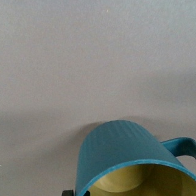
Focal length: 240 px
The dark teal ribbed cup at [130, 146] is it farther from camera than point [124, 181]? Return a boolean.
Answer:
false
Could you estimate how far point [124, 75] is from the camera? [millimetres]
Answer:
244 millimeters
Say the depth of point [140, 79]. [millimetres]
Answer:
245 millimeters
What distance is point [10, 85] from the camera at? [millimetres]
Answer:
244 millimeters
What depth would a depth sensor at the camera report for point [51, 22]? [millimetres]
Answer:
232 millimeters
Looking at this photo, what's the depth of point [185, 77]? [millimetres]
Answer:
246 millimeters
